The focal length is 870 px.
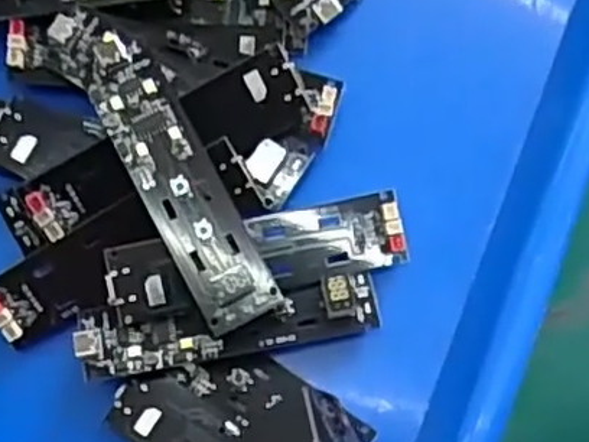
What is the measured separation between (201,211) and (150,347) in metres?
0.04

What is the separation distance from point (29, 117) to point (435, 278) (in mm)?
139

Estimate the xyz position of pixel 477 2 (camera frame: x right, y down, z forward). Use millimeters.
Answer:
(61, -72, 300)

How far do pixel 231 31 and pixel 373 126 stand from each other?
0.06 meters

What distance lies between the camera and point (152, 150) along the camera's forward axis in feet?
0.86

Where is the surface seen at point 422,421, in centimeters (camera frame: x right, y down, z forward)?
(3.9, 6.1, 26.2)

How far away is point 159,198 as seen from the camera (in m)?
0.26

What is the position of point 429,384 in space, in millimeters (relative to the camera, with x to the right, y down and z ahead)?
(42, 51, 265)

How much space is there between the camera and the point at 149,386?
0.866 ft

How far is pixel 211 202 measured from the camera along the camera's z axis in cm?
26.2

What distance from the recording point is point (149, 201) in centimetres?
26.1

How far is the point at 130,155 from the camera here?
0.26 meters

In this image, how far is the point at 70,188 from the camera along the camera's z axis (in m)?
0.27

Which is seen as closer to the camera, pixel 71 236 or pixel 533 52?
pixel 71 236

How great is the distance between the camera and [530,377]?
0.27 metres

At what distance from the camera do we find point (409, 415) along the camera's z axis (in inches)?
10.33

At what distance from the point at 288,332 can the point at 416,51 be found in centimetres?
10.5

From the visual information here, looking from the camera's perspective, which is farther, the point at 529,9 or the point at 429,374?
the point at 529,9

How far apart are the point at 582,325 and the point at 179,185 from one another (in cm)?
13.2

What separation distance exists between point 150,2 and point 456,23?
10.2 centimetres
